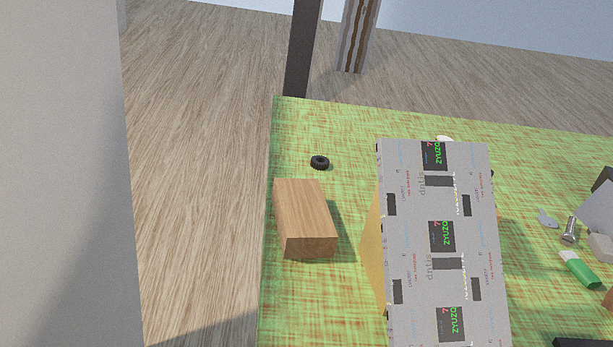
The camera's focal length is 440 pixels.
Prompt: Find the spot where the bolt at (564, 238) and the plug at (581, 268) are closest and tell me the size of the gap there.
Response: Roughly 1.9 centimeters.

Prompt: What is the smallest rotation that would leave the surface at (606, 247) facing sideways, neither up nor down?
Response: Roughly 89 deg.

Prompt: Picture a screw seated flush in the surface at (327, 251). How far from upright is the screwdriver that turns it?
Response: Roughly 90 deg.

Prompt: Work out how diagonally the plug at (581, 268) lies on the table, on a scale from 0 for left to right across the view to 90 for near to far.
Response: Roughly 79 deg.

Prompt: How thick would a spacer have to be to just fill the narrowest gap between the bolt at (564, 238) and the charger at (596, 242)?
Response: Roughly 1.5 centimeters.

